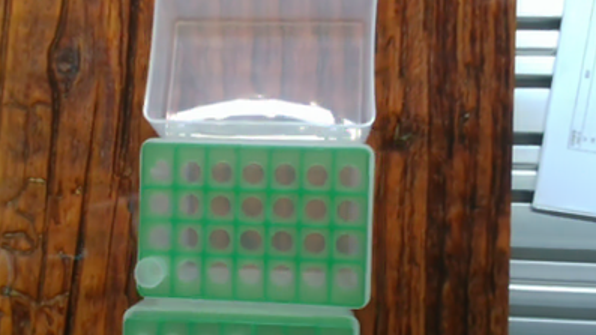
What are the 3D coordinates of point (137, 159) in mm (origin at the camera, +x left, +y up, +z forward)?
(118, 6, 490)

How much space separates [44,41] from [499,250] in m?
0.36

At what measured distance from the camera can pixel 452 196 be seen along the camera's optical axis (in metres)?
0.48

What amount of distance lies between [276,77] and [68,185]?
0.17 metres

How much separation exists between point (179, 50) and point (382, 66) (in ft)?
0.48

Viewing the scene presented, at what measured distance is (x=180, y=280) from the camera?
13.80 inches

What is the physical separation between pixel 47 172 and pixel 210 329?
0.733ft

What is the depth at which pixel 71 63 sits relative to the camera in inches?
19.45

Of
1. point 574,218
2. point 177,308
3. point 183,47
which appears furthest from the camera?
point 574,218

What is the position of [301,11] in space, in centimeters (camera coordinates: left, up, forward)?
(-0.1, 9.4, 41.5)

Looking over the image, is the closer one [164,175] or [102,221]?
[164,175]

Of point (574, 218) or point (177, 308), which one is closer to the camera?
point (177, 308)

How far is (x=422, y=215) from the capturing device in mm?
485

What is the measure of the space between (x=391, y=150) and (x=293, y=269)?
0.17 m

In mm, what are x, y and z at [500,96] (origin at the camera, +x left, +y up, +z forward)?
(-139, 48, 486)

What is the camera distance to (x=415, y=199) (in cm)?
48.5

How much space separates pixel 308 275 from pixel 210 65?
20.0 cm

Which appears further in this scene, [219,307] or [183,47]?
[183,47]

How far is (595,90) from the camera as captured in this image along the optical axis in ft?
1.59

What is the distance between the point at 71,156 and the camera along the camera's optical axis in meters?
0.49

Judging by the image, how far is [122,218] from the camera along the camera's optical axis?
1.606ft

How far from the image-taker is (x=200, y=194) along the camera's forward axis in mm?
353

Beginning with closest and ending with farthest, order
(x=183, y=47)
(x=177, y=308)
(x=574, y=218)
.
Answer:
(x=177, y=308), (x=183, y=47), (x=574, y=218)
